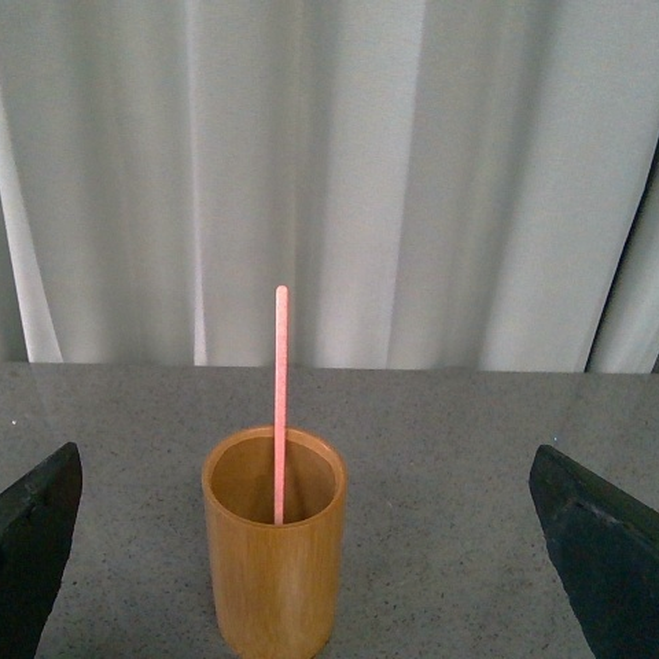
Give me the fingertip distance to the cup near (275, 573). 22.3 centimeters
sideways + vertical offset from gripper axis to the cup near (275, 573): right by 0.5 centimeters and down by 19.0 centimeters
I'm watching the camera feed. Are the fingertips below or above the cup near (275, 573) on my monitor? above
